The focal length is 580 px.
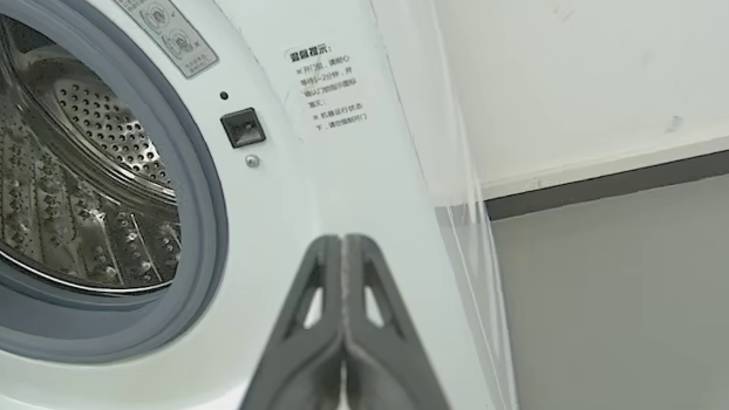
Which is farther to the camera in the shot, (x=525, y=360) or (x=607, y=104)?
(x=607, y=104)

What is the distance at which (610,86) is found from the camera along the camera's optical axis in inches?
35.09

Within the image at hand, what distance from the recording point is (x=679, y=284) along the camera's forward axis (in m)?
0.774

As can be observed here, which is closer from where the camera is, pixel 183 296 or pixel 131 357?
pixel 183 296

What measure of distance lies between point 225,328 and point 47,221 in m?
0.413

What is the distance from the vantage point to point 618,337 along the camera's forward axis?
73.1 cm

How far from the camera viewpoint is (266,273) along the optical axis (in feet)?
1.334

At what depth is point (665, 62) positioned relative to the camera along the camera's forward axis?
2.823 feet

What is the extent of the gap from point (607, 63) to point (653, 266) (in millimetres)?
304

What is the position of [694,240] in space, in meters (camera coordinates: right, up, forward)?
(0.465, -0.050, 0.833)

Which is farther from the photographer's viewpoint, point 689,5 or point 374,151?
point 689,5

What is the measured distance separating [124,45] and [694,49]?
0.807m

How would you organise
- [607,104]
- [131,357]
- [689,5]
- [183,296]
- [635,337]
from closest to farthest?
[183,296] < [131,357] < [635,337] < [689,5] < [607,104]

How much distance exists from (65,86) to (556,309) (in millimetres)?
746

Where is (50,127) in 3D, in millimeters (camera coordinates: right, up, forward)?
(-443, 111, 790)

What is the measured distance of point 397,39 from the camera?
0.347 metres

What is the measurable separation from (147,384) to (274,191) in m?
0.246

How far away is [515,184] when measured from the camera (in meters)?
0.983

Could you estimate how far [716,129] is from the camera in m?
0.896

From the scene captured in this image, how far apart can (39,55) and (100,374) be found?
475 mm

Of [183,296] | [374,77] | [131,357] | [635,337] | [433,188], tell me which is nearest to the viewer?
[374,77]

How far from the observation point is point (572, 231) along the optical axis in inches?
36.95

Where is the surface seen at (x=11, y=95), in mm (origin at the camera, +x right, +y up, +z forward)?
(-477, 149, 750)
